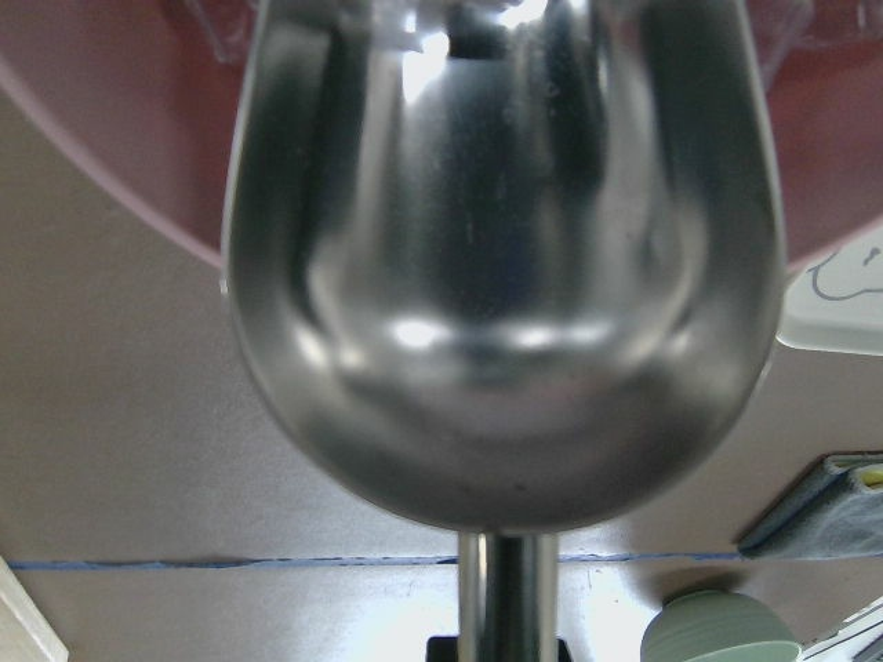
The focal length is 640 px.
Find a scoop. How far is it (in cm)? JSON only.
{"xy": [504, 235], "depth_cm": 9.5}
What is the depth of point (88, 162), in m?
0.109
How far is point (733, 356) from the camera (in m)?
0.106
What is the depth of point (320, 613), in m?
0.478
